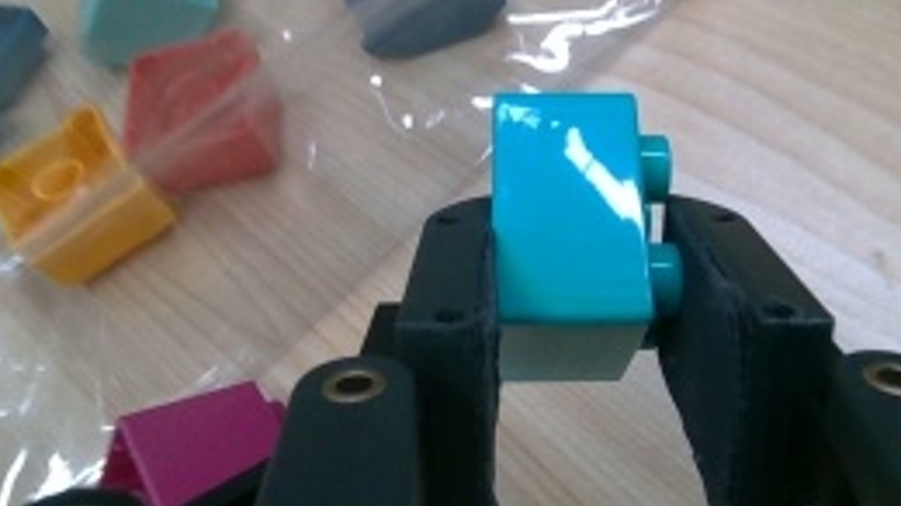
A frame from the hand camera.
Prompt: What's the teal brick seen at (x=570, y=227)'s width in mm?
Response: 20 millimetres

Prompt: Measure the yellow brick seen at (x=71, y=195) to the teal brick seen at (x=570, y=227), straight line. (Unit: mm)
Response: 144 millimetres

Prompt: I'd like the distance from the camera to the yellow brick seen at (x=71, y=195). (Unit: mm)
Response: 183 millimetres

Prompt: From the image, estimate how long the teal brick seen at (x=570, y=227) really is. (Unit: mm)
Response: 41 millimetres

